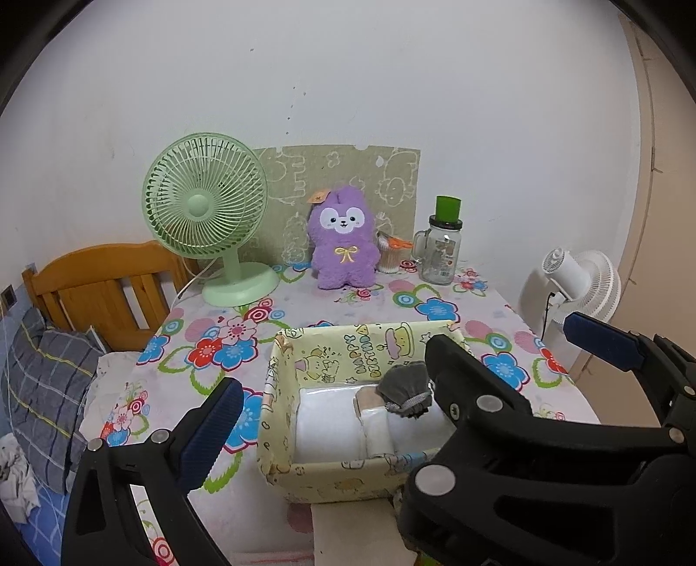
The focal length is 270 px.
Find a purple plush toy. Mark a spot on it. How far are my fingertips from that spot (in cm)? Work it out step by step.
Where the fingertips would meet: at (350, 374), depth ≈ 13.1 cm
Purple plush toy: at (343, 243), depth ≈ 51.3 cm
Forward = object depth - fingertip depth = 51.3 - 13.1 = 38.2 cm
Right of the fingertips ≈ -1.4 cm
Down from the fingertips ≈ -15.3 cm
Total distance = √(forward² + right² + down²) = √(38.2² + (-1.4)² + (-15.3)²) = 41.2 cm
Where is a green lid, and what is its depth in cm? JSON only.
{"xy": [448, 209], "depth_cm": 48.5}
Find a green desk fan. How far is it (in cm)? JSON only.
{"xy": [209, 217], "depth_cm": 35.0}
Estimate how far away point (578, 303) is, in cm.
57.7
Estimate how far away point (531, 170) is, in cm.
57.0
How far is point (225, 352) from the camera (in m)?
0.378
